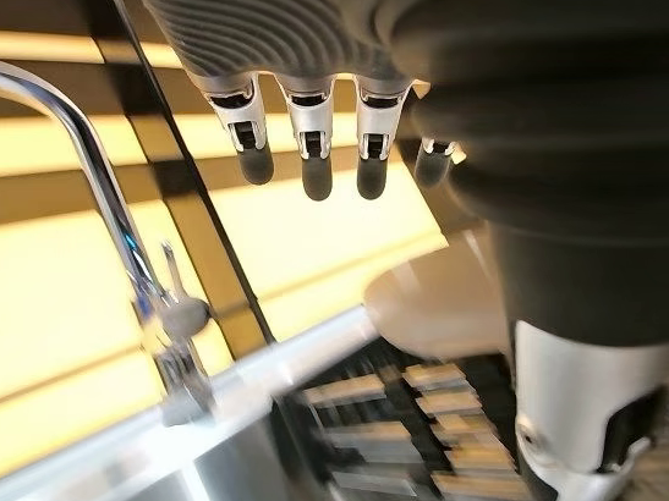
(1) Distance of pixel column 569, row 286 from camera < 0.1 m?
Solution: yes
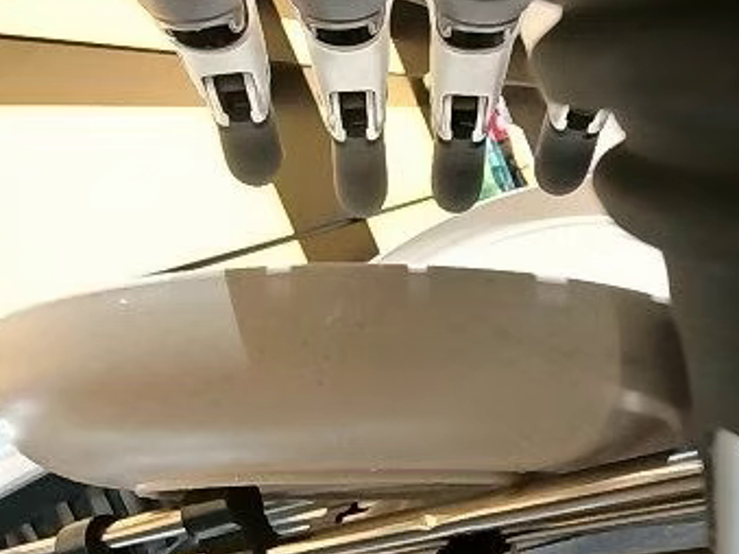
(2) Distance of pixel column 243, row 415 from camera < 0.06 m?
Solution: no
